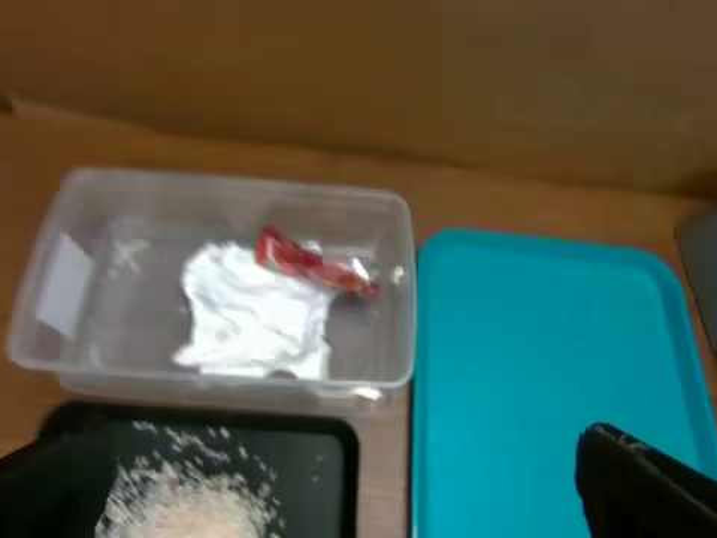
How much lateral travel brings the tool tip in line with the red wrapper at (284, 256), in mm?
=> left: 65
How far must the jaws travel forward to reach the level of the red wrapper at (284, 256), in mm? Leave out the unit.
=> 381
